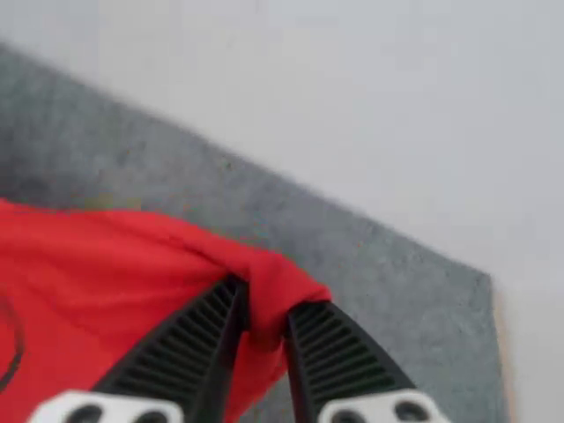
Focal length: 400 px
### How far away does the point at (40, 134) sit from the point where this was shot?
It's roughly 27.0 centimeters from the lens.

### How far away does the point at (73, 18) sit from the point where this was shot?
It's roughly 27.4 centimeters from the lens.

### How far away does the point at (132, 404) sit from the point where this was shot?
It's roughly 7.1 centimeters from the lens.

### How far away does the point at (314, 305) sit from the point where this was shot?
It's roughly 11.7 centimeters from the lens.

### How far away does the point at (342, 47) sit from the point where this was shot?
It's roughly 28.6 centimeters from the lens.

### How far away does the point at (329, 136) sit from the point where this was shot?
It's roughly 34.9 centimeters from the lens.

